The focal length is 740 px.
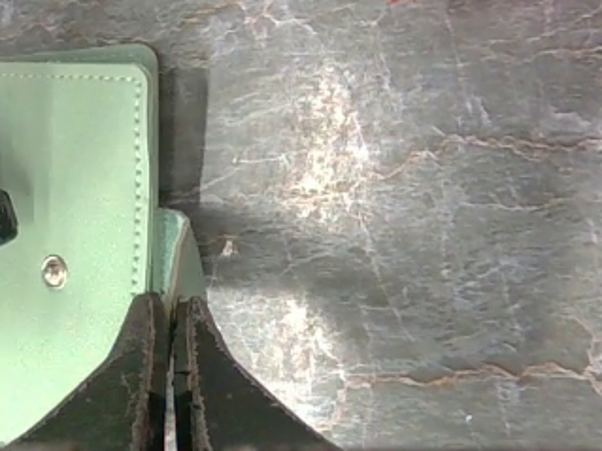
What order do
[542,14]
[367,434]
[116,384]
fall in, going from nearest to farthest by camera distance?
[116,384]
[542,14]
[367,434]

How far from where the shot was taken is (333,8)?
0.170 m

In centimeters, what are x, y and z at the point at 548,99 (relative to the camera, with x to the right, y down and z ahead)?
(4.9, -2.5, 15.8)

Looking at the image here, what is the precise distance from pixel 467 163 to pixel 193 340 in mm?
77

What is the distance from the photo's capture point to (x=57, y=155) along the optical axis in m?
0.174

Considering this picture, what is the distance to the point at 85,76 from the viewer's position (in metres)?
0.168

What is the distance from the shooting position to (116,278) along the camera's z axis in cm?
17.3

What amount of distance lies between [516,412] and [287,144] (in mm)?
78

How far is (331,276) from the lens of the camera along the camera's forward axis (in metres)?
0.177

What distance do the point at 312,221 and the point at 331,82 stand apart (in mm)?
33

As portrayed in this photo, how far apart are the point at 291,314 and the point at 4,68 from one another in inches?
3.71

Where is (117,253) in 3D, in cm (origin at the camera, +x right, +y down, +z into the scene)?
(-4.4, 0.7, 17.2)

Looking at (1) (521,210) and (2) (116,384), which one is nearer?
(2) (116,384)

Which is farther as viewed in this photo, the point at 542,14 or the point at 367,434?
the point at 367,434

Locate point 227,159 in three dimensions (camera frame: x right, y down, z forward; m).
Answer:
(-0.019, -0.016, 0.183)

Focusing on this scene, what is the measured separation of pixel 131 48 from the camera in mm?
187

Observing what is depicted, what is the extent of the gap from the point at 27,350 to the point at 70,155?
5.4cm

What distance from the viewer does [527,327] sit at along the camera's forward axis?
0.540ft

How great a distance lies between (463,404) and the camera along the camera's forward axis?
171 millimetres

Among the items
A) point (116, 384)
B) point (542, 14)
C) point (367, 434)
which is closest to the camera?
point (116, 384)

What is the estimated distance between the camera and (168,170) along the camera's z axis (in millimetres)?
188

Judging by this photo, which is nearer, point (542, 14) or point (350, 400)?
point (542, 14)

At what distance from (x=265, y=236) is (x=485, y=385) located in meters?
0.060
